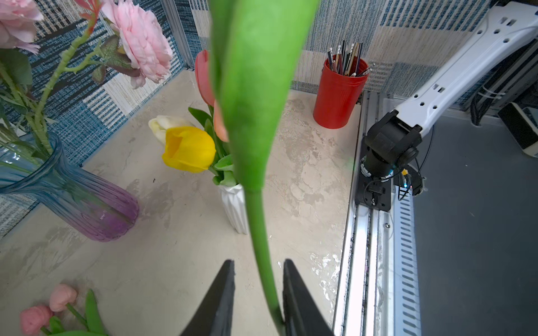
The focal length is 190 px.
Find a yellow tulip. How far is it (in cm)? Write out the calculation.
Location: (189, 149)
Opposite edges: (165, 145), (215, 153)
Span in pixels = sqrt((215 - 165)**2 + (153 - 145)**2) = 51 px
Actual span ~ 3.7 cm
Depth = focal length * actual span / span in pixels = 190 * 3.7 / 51 = 13.8 cm
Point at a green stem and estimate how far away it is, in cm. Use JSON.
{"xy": [81, 319], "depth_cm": 33.1}
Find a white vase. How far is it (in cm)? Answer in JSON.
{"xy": [232, 194], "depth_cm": 27.8}
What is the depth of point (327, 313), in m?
0.062
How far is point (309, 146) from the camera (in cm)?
53.1
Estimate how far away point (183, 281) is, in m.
0.362
